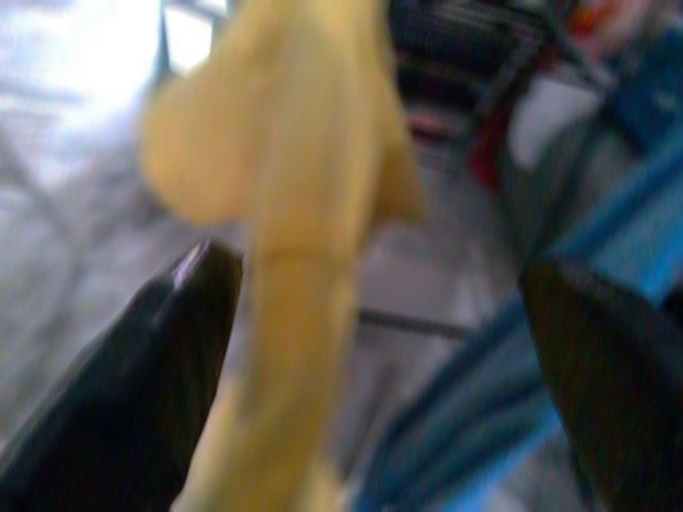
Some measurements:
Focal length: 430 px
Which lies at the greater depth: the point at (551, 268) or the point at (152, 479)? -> point at (551, 268)
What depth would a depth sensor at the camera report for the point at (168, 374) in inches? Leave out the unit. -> 2.5
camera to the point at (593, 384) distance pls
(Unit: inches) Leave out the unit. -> 2.9
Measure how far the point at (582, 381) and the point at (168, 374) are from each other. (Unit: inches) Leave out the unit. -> 2.8
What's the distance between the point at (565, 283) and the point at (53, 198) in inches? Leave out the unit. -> 44.7
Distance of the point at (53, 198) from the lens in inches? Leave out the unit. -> 38.4
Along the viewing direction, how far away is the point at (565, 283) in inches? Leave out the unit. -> 3.2
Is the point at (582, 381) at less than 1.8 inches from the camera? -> nope
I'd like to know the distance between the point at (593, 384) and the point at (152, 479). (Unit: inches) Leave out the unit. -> 2.8
